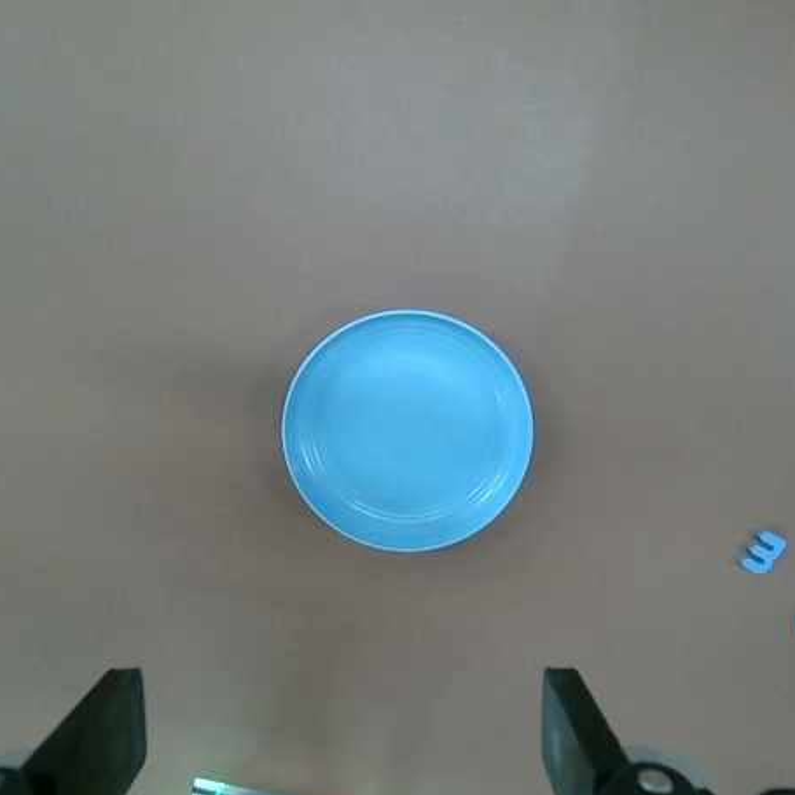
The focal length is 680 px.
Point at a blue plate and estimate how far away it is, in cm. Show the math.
Location: (407, 423)
Edge pixels: (283, 431), (532, 431)
Apparent span = 532 − 283 = 249 px
Real span ≈ 19.5 cm
Depth = focal length × real span ÷ apparent span = 680 × 19.5 ÷ 249 = 53.3 cm
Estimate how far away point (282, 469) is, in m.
0.569
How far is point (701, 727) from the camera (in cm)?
62.6
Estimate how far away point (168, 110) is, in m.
0.501
